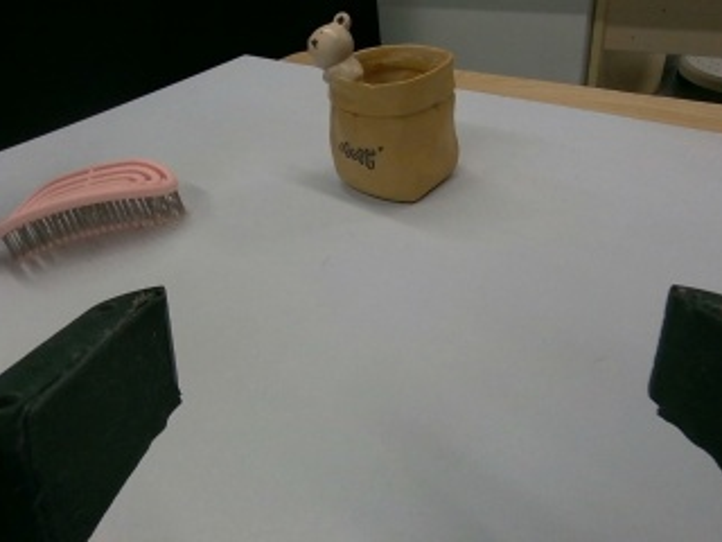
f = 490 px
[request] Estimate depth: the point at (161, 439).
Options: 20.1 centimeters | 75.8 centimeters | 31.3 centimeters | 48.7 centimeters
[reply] 20.1 centimeters
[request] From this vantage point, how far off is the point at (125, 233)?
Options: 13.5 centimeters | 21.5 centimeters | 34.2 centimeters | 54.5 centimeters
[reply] 34.2 centimeters
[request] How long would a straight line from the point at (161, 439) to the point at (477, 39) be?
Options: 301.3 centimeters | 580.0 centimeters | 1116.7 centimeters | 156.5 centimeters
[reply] 156.5 centimeters
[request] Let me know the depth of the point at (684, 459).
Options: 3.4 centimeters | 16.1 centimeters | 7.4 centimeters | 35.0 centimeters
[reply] 16.1 centimeters
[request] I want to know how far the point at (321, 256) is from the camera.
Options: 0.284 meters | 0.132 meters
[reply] 0.284 meters
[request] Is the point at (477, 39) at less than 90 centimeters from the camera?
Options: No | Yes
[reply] No
